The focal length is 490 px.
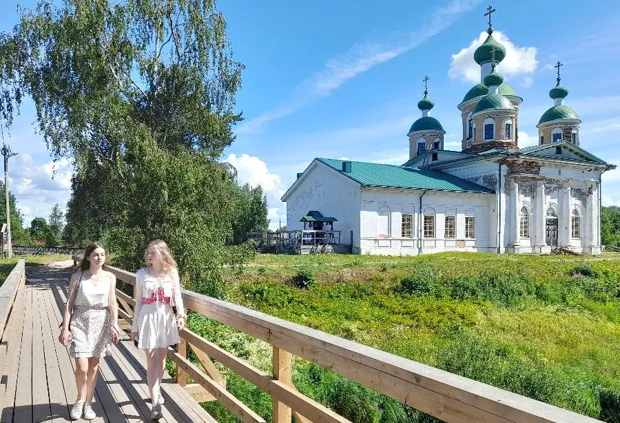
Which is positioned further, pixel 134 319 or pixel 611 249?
pixel 611 249

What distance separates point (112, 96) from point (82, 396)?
49.9 ft

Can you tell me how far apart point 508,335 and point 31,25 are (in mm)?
18668

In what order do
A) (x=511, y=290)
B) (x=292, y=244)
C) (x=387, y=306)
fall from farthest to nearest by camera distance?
(x=292, y=244), (x=511, y=290), (x=387, y=306)

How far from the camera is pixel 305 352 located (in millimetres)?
2867

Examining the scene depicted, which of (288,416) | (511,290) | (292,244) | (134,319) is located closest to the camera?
(288,416)

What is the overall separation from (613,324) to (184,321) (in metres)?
13.5

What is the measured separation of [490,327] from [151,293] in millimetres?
10642

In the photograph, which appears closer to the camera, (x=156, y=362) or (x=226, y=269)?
(x=156, y=362)

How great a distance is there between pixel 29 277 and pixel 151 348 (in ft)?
54.0

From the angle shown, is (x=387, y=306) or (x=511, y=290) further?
(x=511, y=290)

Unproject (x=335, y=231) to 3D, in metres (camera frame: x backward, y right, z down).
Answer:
(-29.53, 1.53, 1.23)

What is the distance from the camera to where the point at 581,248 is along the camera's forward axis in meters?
38.4

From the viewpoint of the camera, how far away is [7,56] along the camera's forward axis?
17641 millimetres

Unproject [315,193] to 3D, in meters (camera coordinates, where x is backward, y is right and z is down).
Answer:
(-32.44, 0.34, -1.22)

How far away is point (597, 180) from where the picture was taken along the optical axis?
38.8 m

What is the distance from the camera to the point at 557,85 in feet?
147

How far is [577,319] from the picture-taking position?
13.9 m

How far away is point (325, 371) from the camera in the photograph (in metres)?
7.71

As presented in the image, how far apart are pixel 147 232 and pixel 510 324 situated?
1001 cm

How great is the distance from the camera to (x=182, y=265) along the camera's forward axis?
500 inches

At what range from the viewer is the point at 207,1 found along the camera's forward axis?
19.5 meters

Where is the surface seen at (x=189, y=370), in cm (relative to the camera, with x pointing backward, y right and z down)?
(-475, -118, 156)
